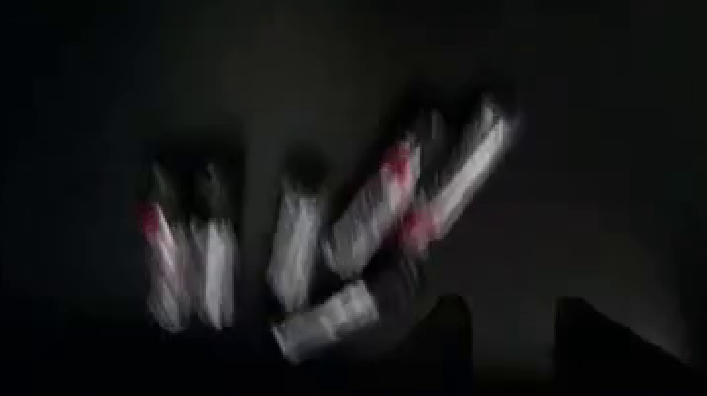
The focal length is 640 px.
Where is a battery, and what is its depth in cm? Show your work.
Location: (370, 218)
Edges: (370, 180), (408, 209)
Apparent span = sqrt((408 - 370)^2 + (209 - 180)^2) = 48 px
True span ≈ 1.1 cm
Depth = focal length * true span / apparent span = 640 * 1.1 / 48 = 14.7 cm
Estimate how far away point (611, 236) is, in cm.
17.3
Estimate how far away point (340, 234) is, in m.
0.150
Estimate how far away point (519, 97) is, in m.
0.136
